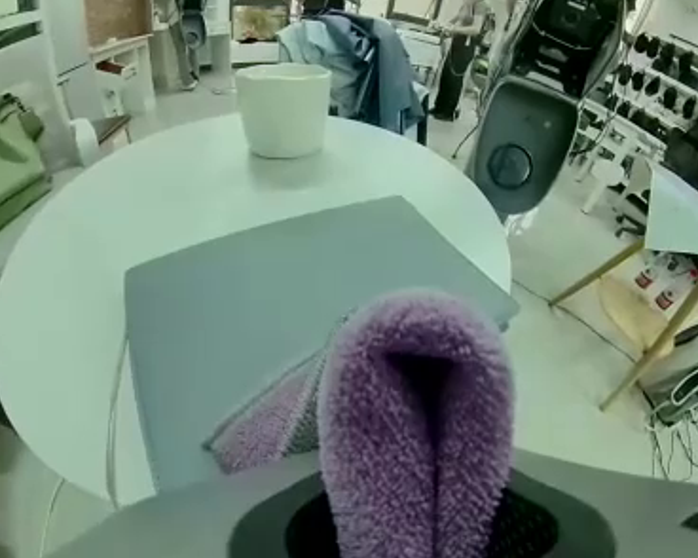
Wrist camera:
**Please tell me the depth of the cloth seen at column 412, row 462 as seen from the camera. (Unit: inches) Number only.**
2.0

**Please tell me the depth of pixel column 315, row 154 as seen from the camera. (Unit: inches) Number only.**
12.9

**Please tell me the depth of the notebook seen at column 272, row 317 as seen from the camera. (Unit: inches) Number only.**
6.2

**Please tell me the depth of pixel column 207, row 240 as seen from the camera. (Unit: inches) Number only.**
8.6

**Please tell me the depth of pixel column 287, row 219 as seen from the camera. (Unit: inches) Number only.**
8.6

**Please tell me the depth of pixel column 607, row 93 as seen from the camera. (Unit: inches) Number only.**
89.5

